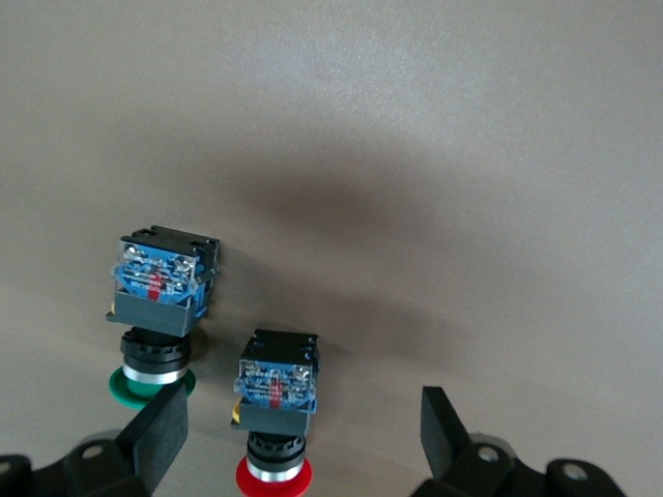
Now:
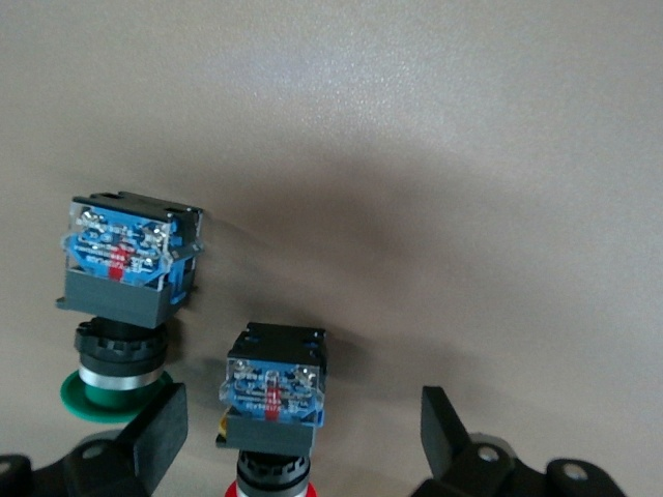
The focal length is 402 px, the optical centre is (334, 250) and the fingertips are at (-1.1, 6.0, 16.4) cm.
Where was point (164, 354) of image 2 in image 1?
[189, 355]
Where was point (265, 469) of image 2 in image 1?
[270, 446]
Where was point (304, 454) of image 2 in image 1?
[300, 434]
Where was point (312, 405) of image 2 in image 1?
[306, 396]
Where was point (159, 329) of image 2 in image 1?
[186, 337]
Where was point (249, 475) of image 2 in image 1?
[257, 451]
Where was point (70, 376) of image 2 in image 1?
[116, 371]
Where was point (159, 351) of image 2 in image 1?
[185, 353]
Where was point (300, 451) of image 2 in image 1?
[298, 432]
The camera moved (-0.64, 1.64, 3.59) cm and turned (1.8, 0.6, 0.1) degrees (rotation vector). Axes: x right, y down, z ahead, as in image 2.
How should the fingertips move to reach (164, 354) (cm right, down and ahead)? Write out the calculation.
Match in image 1: (189, 355)
Lens distortion: small
Corrected for the turn = (189, 355) rotated by (-1.8, -0.6, -0.1) degrees = (183, 369)
Disparity in x = 183 - 164 = 19 px
Pixels from centre = 183 - 334 = -151 px
Depth = (focal length · move right - pixels from centre · move ahead) / disparity = (402 · (-0.64) - (-151) · 3.59) / 19 = (-257.28 - (-542.09)) / 19 = 284.81 / 19 = 15.0 cm
Right of the camera = (x - centre x) · depth / focal length = (164 - 334) · 15.0 / 402 = -6.3 cm
Down from the camera = (y - centre y) · depth / focal length = (354 - 250) · 15.0 / 402 = 3.9 cm
From the fingertips = (right, down, depth) - fingertips = (-6.3, 3.9, 15.0) - (-1.1, 6.0, 16.4) = (-5.2, -2.1, -1.4) cm
Between the fingers? no
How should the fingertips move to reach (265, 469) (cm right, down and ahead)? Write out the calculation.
Match in image 1: (270, 446)
Lens distortion: small
Corrected for the turn = (270, 446) rotated by (-1.8, -0.6, -0.1) degrees = (265, 462)
Disparity in y = 462 - 469 = -7 px, too small to triangulate
Depth by eye ≈ 14.9 cm
Right of the camera = (x - centre x) · depth / focal length = (265 - 334) · 14.9 / 402 = -2.6 cm
Down from the camera = (y - centre y) · depth / focal length = (469 - 250) · 14.9 / 402 = 8.1 cm
From the fingertips = (right, down, depth) - fingertips = (-2.6, 8.1, 14.9) - (-1.1, 6.0, 16.4) = (-1.5, 2.1, -1.5) cm
Between the fingers? no
